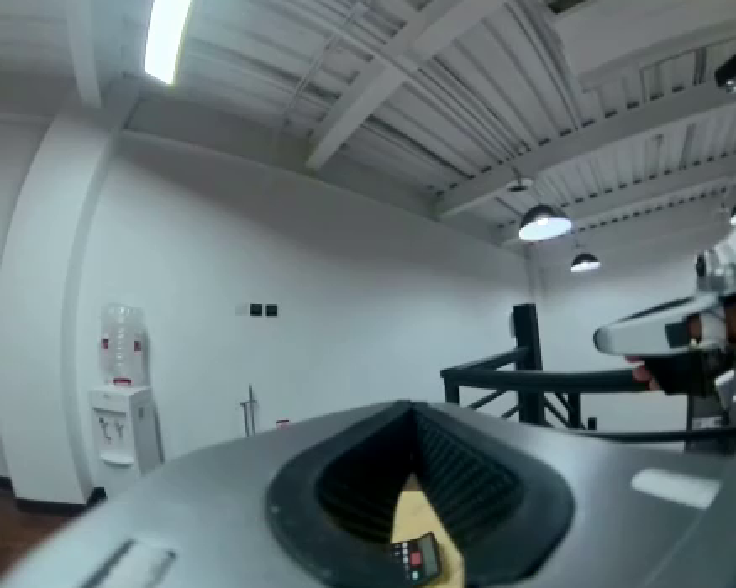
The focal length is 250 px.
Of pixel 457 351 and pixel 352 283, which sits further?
pixel 457 351

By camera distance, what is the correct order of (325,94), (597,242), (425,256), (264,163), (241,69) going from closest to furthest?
(241,69), (325,94), (264,163), (425,256), (597,242)

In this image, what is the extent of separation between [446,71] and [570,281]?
483.0cm

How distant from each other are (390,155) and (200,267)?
1.93 m

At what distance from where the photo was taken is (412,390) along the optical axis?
8.145 feet

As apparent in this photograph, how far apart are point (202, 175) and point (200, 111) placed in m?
0.55

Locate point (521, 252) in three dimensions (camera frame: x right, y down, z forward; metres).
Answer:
(3.269, -0.875, 4.759)

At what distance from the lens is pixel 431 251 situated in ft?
9.69

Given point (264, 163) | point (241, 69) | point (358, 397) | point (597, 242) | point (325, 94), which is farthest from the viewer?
point (597, 242)

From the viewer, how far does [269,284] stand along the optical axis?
1.85 meters

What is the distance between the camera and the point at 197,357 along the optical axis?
1.50 metres

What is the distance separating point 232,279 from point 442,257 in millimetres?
2361

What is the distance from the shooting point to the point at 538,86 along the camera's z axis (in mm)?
1299

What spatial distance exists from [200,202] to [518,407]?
8.601 feet

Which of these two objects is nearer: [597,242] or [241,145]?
[241,145]

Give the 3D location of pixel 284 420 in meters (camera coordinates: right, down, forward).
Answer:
(-0.622, 0.926, 1.746)

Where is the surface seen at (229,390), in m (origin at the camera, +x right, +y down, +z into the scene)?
(-0.938, 0.646, 1.579)

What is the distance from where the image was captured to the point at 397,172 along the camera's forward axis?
2573 mm

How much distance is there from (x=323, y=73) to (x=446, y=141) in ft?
4.16

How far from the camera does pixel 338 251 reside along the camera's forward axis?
223.0 cm

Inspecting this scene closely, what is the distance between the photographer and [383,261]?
8.227 ft

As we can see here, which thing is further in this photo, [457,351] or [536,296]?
[536,296]

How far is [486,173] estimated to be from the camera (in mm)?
2458
